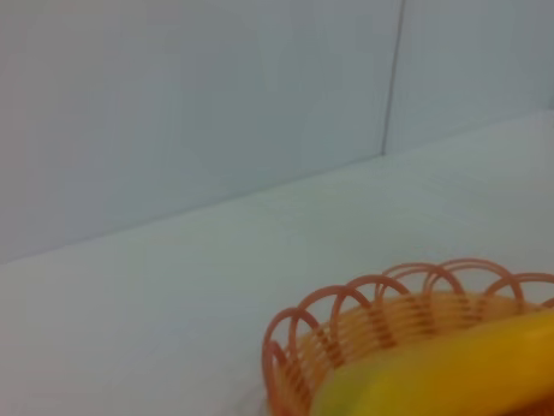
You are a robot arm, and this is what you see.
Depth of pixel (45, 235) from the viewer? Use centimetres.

Approximately 43.6 cm.

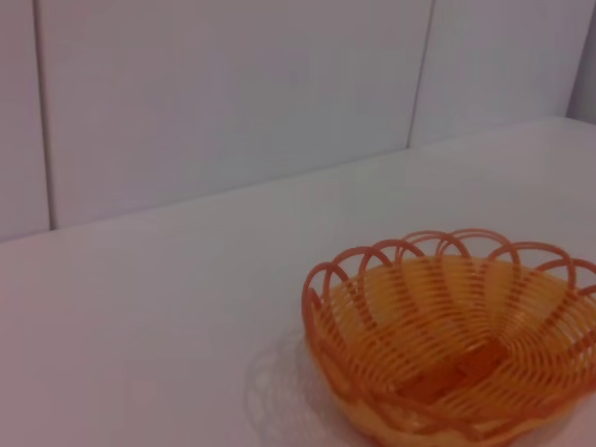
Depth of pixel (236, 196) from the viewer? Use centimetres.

Approximately 50.9 cm.

